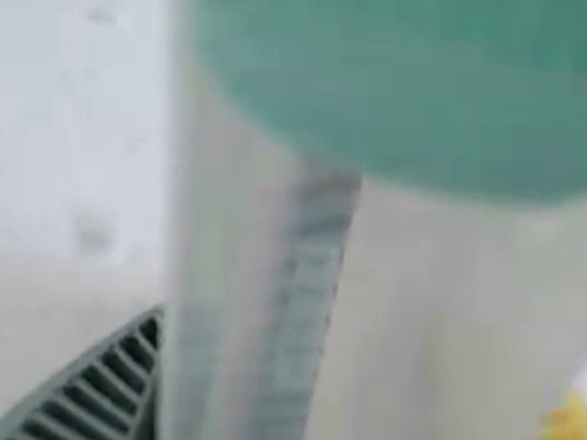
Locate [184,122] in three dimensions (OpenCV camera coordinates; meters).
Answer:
(-0.043, -0.039, 0.315)

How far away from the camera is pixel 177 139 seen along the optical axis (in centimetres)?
30.8

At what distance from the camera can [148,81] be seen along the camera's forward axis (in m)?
0.330

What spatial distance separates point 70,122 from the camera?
0.310 m

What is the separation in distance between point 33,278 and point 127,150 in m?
0.065

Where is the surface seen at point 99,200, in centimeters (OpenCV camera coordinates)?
(-7.0, -0.7, 28.6)

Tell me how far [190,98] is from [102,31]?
60 millimetres

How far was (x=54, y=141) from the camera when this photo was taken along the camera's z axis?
302 mm

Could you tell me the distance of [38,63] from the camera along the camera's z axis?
32.9cm

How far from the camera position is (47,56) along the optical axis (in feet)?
1.093

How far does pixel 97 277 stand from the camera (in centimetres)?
26.6

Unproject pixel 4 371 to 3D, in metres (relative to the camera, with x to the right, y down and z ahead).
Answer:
(-0.086, 0.045, 0.241)

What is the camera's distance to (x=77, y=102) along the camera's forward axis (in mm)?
318

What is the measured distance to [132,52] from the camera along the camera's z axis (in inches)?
13.42
